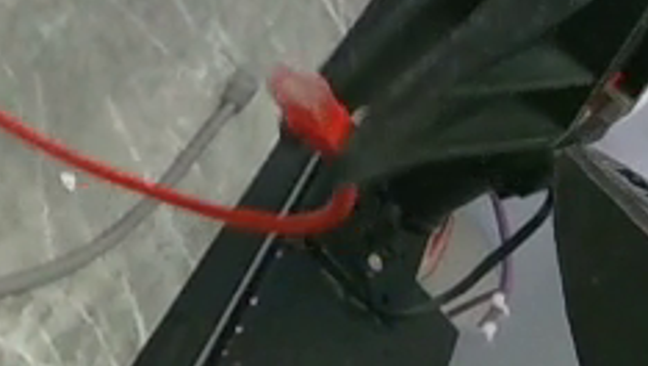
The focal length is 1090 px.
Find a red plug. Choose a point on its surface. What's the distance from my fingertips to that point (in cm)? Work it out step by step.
Where the fingertips would meet: at (240, 164), depth ≈ 14.9 cm
Red plug: at (317, 117), depth ≈ 25.6 cm
Ahead = object depth - fingertip depth = 25.6 - 14.9 = 10.7 cm
Right of the fingertips ≈ 1.4 cm
Down from the fingertips ≈ 0.2 cm
Straight-line distance = √(ahead² + right² + down²) = √(10.7² + 1.4² + 0.2²) = 10.8 cm
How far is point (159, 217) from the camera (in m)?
0.513
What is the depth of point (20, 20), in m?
0.516
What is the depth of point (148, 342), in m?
0.470
